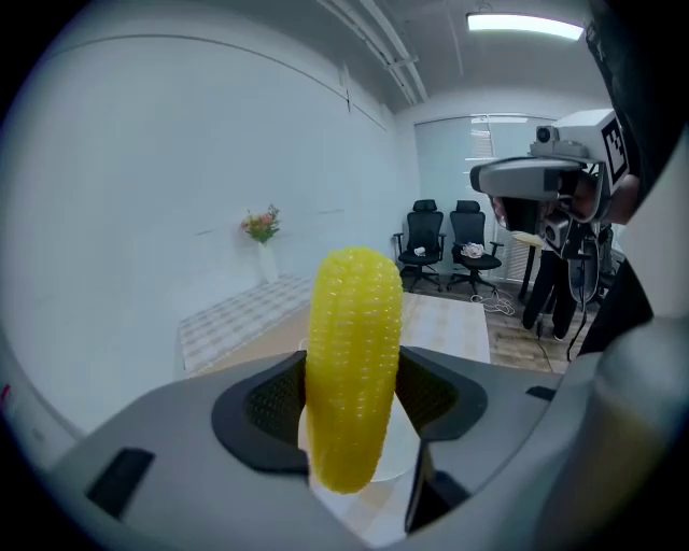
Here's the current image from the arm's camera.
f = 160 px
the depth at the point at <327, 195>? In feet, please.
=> ~3.5 ft
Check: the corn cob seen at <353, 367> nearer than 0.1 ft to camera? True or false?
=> false
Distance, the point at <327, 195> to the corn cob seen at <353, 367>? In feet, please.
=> ~3.9 ft
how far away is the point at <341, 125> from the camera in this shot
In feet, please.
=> ~3.5 ft
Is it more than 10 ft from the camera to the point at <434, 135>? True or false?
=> false
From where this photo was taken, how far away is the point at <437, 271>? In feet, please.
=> ~7.8 ft
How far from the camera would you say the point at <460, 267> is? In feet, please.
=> ~7.1 ft
